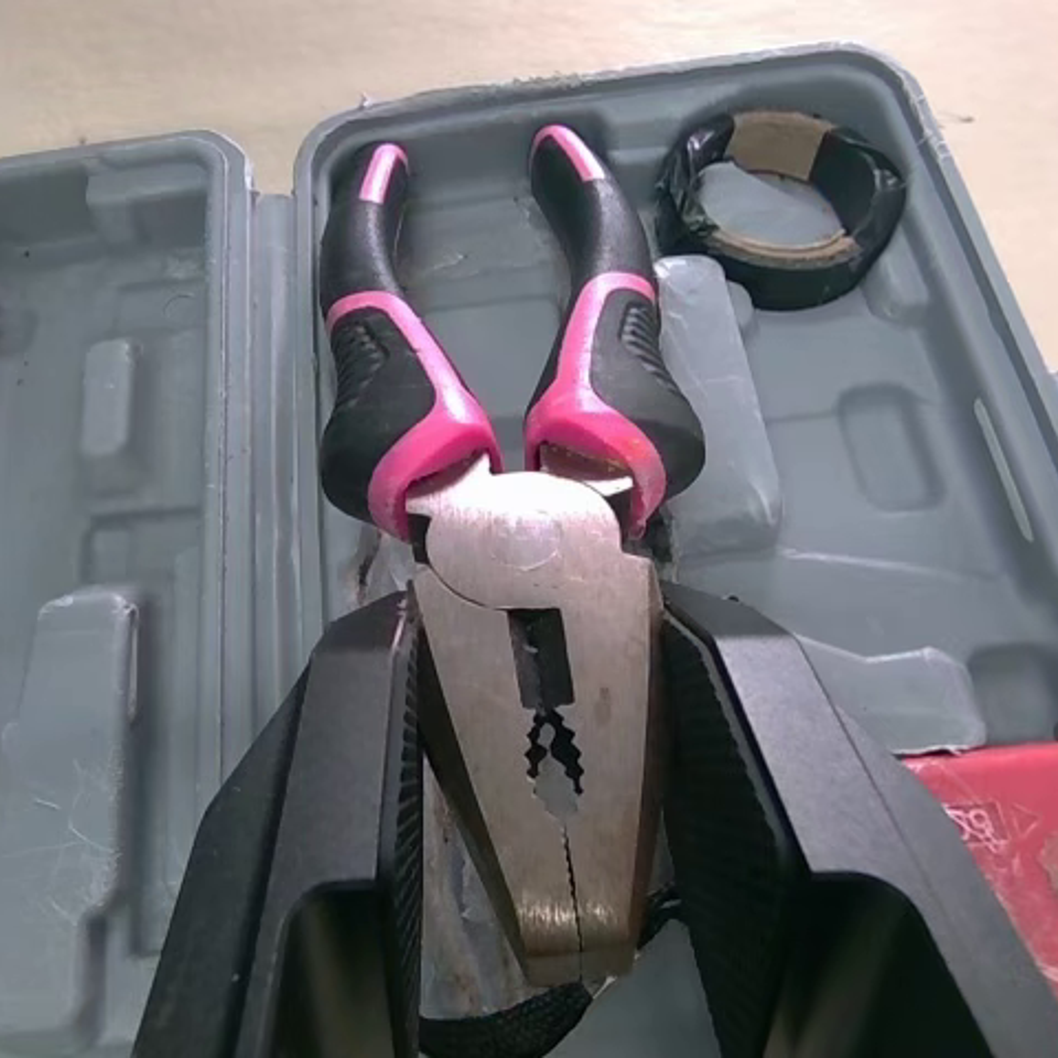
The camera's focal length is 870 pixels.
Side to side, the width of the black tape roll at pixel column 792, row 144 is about 44mm.
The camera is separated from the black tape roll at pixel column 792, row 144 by 174mm.
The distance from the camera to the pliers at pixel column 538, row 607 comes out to 88mm.
